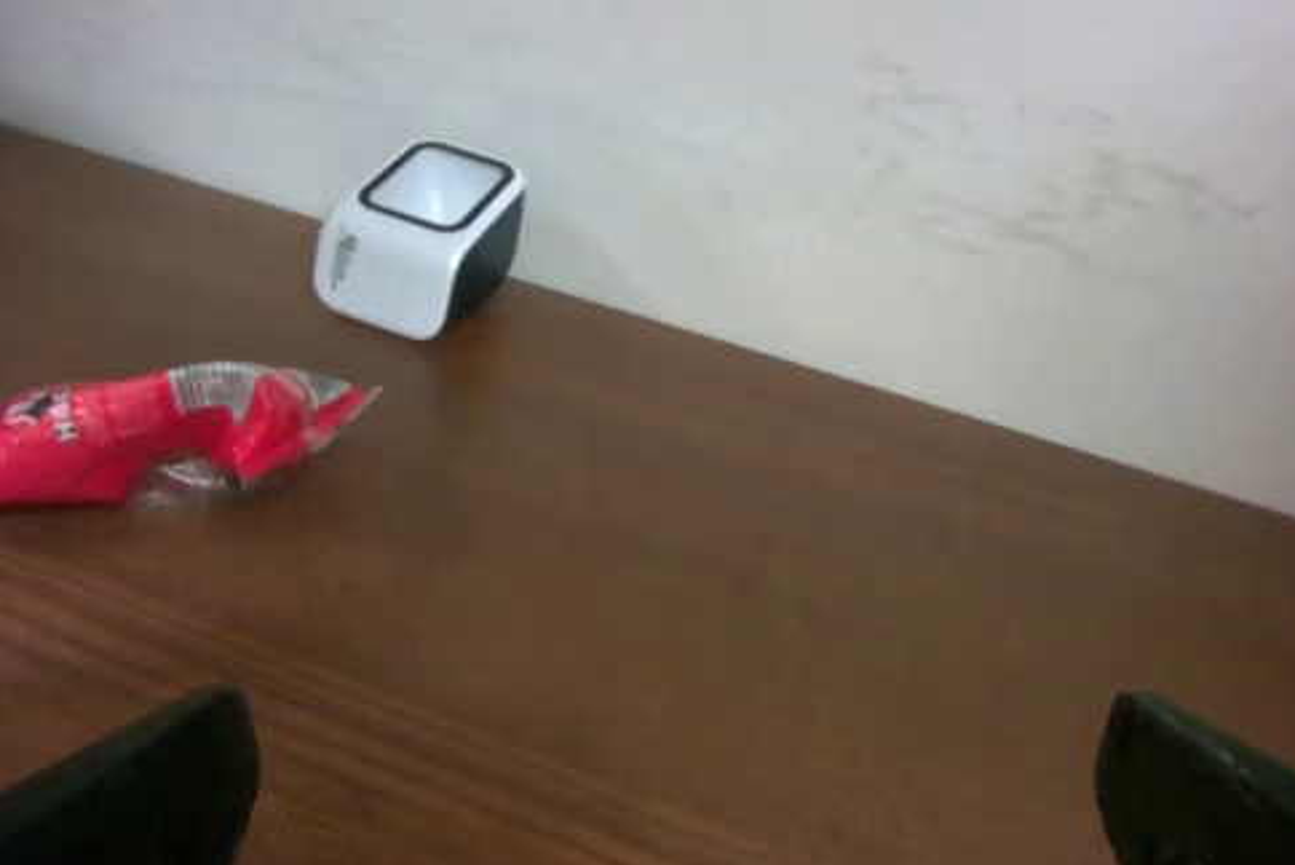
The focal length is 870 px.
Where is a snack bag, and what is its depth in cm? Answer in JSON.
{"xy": [196, 427], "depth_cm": 33.4}
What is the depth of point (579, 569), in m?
0.382
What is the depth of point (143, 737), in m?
0.077
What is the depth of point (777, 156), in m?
0.570
